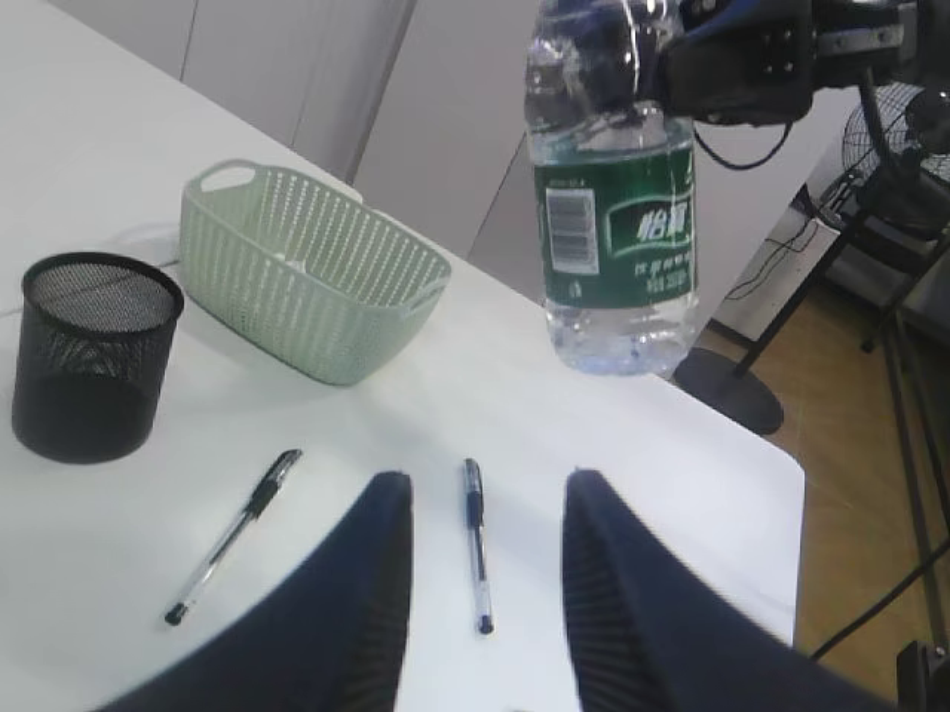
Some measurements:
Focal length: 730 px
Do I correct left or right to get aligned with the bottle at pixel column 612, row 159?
That's right.

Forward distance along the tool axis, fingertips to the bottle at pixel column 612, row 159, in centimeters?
About 15.8 centimeters along the axis.

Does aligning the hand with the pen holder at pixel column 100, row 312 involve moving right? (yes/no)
no

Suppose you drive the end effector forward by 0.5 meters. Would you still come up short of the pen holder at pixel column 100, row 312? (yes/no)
no

